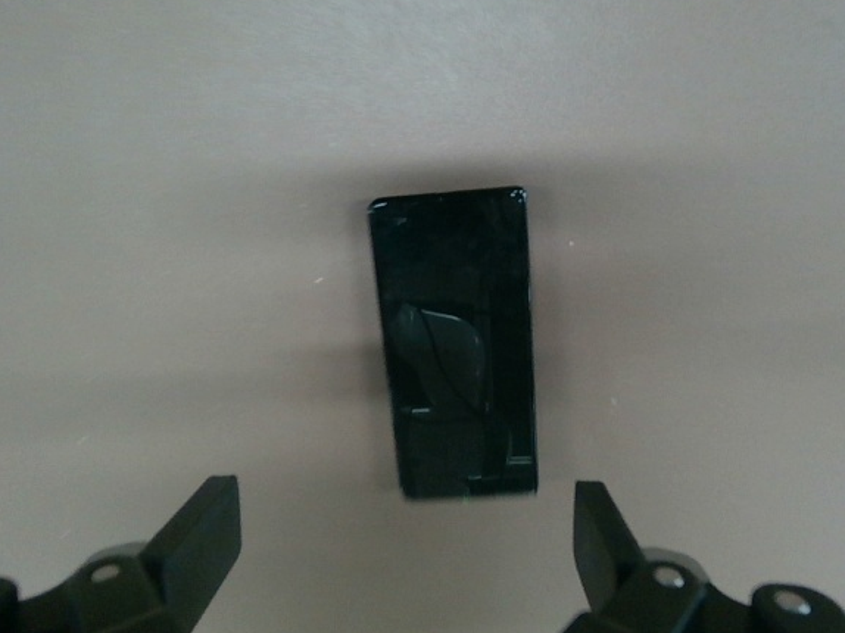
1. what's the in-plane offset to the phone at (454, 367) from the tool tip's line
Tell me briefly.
0.5 inches to the right and 0.3 inches up, then it's aligned.
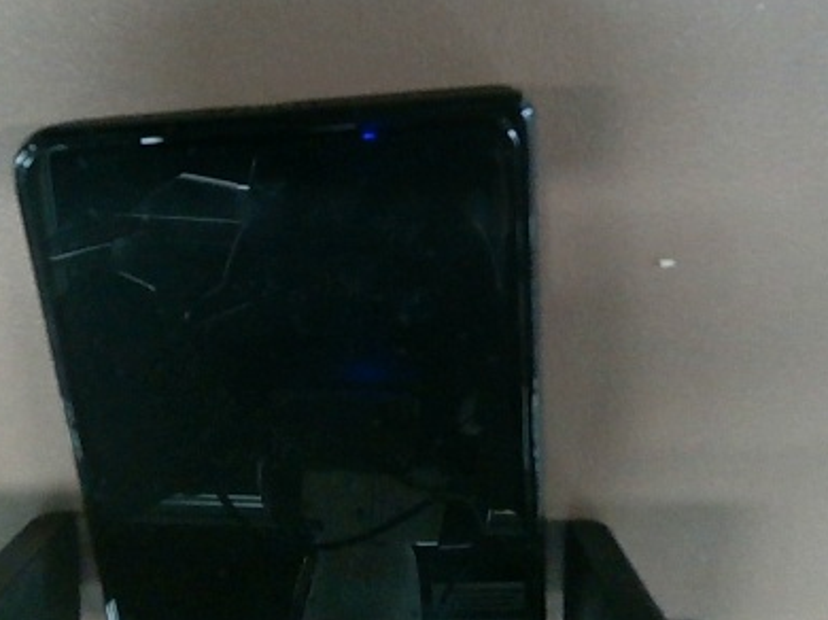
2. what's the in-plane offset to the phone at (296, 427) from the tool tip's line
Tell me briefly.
0.1 inches to the left and 1.4 inches up, then it's aligned.
